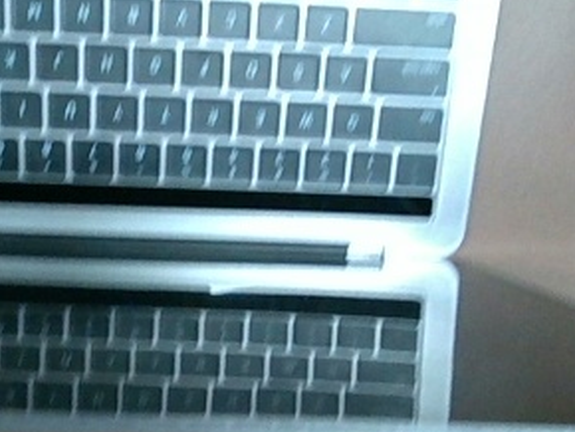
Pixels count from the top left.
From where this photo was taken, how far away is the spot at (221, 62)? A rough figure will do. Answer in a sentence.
Looking through the camera, the spot at (221, 62) is about 12 inches away.
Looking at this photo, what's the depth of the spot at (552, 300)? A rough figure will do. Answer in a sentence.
The spot at (552, 300) appears at a camera distance of 14 inches.
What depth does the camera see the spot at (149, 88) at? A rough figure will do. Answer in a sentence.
From where the picture was taken, the spot at (149, 88) is about 12 inches away.
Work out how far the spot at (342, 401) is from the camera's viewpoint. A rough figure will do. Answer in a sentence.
The range from the camera to the spot at (342, 401) is 13 inches.
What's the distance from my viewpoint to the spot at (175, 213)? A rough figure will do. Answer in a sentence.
The distance from the camera to the spot at (175, 213) is 12 inches.
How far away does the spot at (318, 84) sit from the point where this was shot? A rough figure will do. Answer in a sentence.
As far as I can tell, the spot at (318, 84) is 12 inches from the camera.
